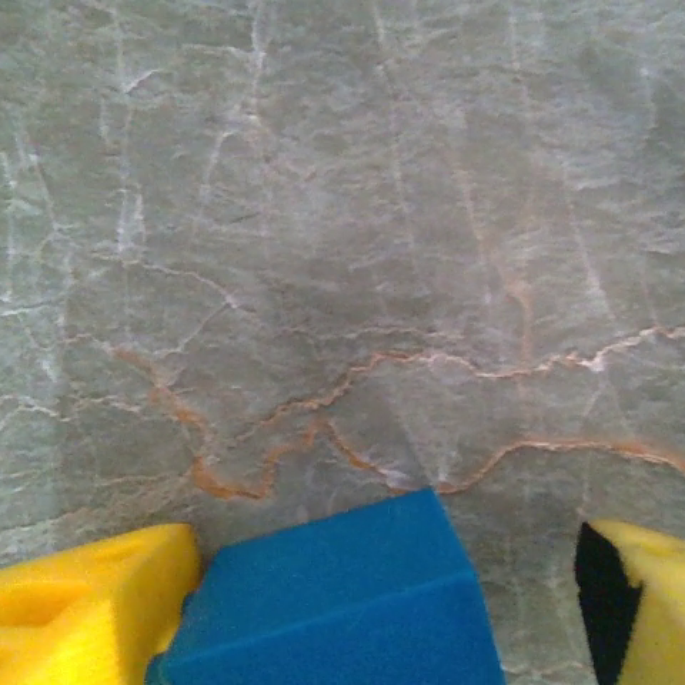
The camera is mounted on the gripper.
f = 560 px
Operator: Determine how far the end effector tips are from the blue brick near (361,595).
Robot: 0.027 m
